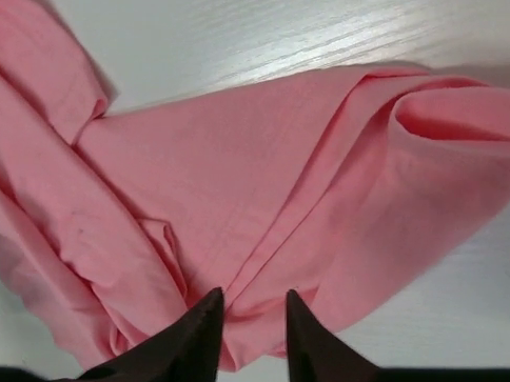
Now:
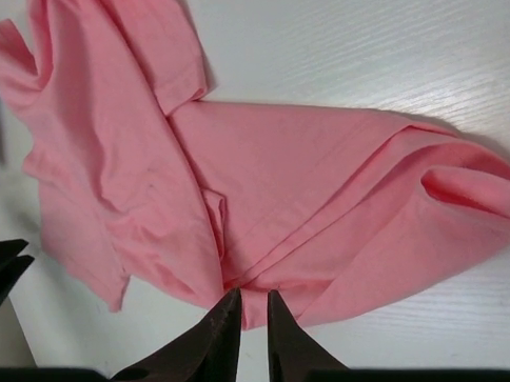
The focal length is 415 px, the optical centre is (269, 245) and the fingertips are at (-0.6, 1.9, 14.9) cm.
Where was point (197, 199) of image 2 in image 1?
[136, 233]
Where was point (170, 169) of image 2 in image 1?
[96, 206]
